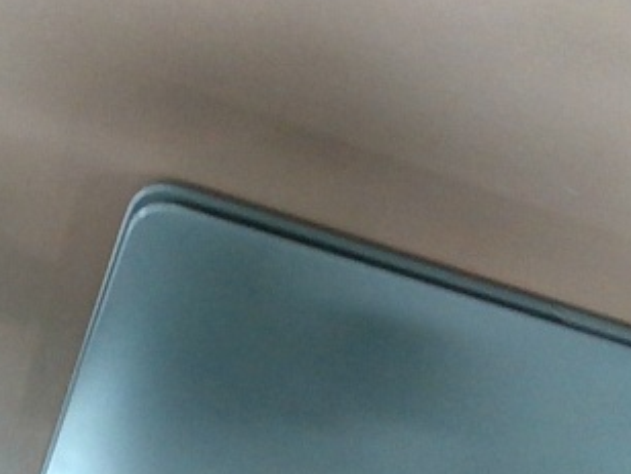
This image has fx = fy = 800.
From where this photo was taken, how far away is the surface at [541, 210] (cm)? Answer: The camera is 22.7 centimetres from the surface at [541, 210].
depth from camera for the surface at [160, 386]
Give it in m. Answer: I'd say 0.228 metres.
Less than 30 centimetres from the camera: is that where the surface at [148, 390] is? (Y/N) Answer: Y
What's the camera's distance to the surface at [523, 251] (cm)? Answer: Looks like 23.3 centimetres.
